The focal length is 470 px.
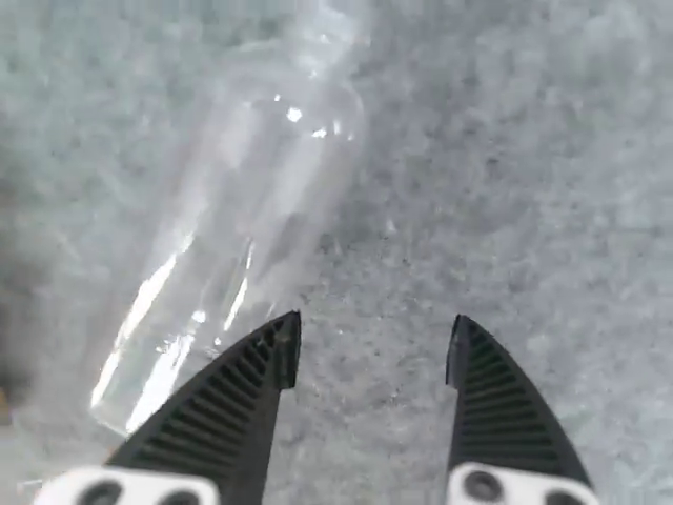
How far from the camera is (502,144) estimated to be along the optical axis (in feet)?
0.454

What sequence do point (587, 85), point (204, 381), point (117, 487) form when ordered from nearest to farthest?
point (117, 487) → point (204, 381) → point (587, 85)

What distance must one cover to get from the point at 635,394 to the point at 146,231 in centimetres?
16.4

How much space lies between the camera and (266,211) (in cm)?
14.0

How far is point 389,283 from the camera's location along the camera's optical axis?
0.145 meters

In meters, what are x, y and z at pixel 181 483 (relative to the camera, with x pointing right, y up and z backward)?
(-0.027, -0.037, -0.077)

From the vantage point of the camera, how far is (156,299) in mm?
145

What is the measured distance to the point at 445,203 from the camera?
5.55 inches

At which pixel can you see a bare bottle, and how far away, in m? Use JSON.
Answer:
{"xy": [242, 210], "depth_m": 0.140}

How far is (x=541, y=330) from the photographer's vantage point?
0.150m

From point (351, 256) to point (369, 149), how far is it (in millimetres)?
32

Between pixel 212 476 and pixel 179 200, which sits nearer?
pixel 212 476

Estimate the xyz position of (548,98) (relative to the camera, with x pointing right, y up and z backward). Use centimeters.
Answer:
(5.8, 4.4, -13.6)

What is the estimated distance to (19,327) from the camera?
14.6cm

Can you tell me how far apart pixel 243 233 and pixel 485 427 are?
8.6cm

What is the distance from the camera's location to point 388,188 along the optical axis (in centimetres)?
14.0

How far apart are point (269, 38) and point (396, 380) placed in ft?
0.361

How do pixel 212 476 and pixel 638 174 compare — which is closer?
pixel 212 476
